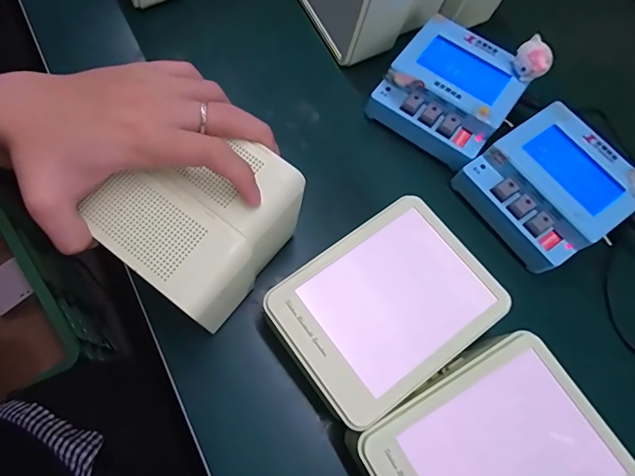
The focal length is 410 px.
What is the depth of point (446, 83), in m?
0.34
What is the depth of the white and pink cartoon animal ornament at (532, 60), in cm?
33.2
